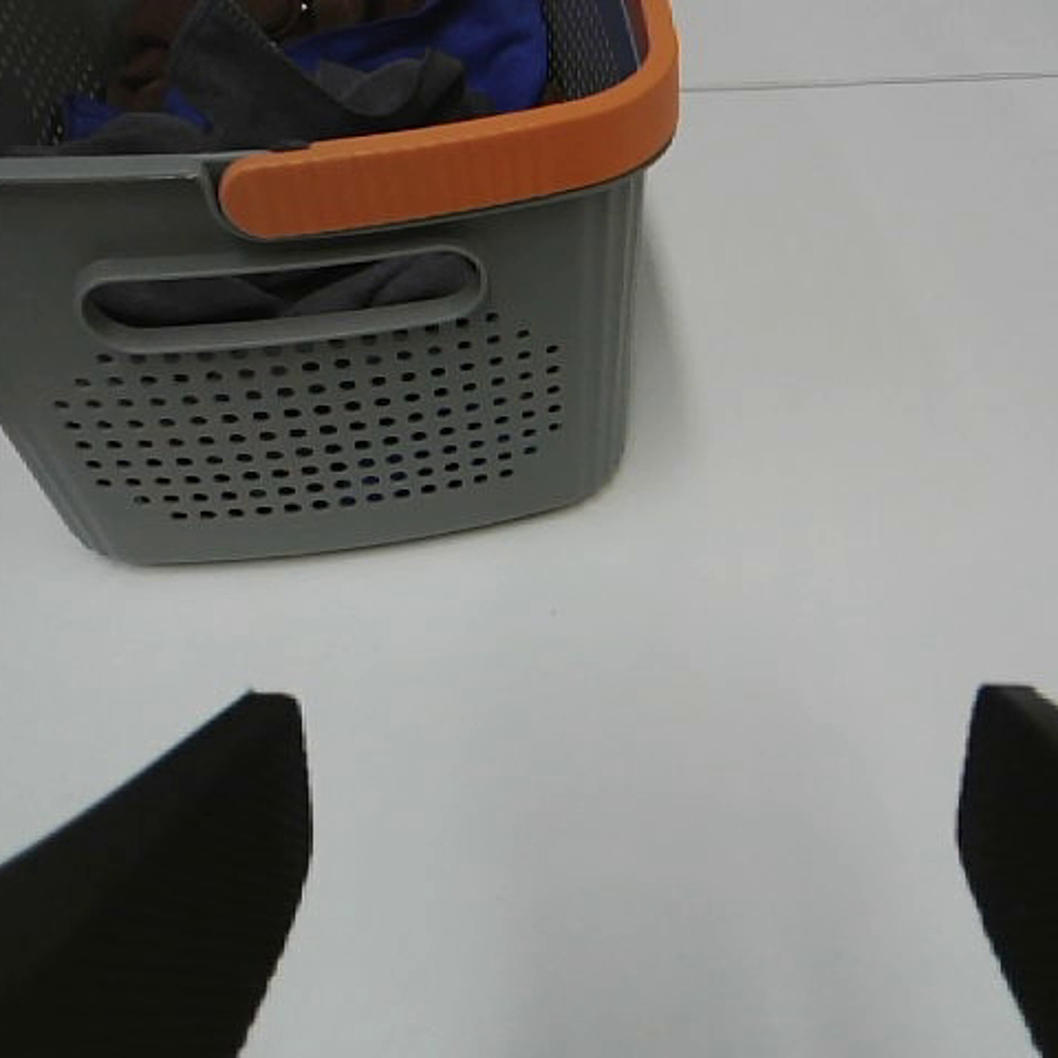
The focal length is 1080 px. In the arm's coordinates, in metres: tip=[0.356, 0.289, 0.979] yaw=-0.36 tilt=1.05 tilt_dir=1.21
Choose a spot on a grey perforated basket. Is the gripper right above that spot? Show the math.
Grey perforated basket: pixel (331, 419)
Where the gripper would land: below the picture
Offset right in the picture ≈ -0.100 m
Offset up in the picture ≈ 0.207 m
Picture right, in the arm's axes = (cos(yaw), sin(yaw)) = (cos(-0.36), sin(-0.36)) = (0.936, -0.352)
Picture up, in the arm's axes = (-sin(yaw), cos(yaw)) = (0.352, 0.936)
Move = offset right × picture right + offset up × picture up = -0.100 × (0.936, -0.352) + 0.207 × (0.352, 0.936) = (-0.021, 0.229) m
New position = tip + move = (0.356, 0.289) + (-0.021, 0.229) = (0.335, 0.518) m
Distance to move = √((-0.021)² + 0.229²) = 0.230 m
Lined up (within 0.02 m)? 0.230 ≥ 0.02, so no
